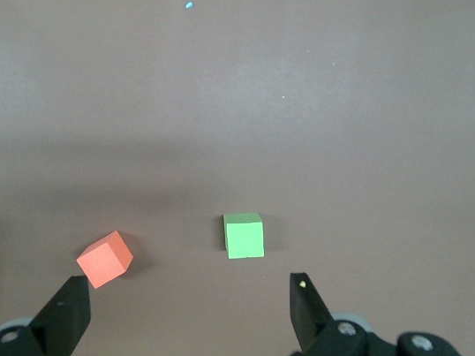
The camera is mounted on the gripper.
Question: Distance from the jaw tips to the green cube along the approach axis?
Answer: 37.8 centimeters

Question: Sideways move to line up with the green cube, please.
Answer: Right by 6.4 centimeters

